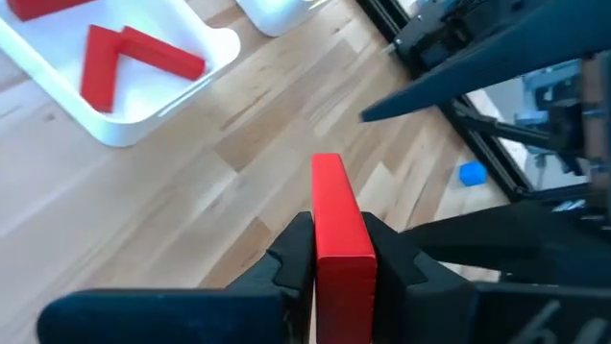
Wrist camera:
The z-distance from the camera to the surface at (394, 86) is 52.1 cm.
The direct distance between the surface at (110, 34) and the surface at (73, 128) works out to 9.2 cm.
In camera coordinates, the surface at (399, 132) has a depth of 49.7 cm.
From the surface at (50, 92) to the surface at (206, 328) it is 30.9 cm.
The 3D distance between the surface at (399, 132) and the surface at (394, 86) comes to 8.4 cm.
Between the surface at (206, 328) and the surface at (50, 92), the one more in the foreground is the surface at (206, 328).
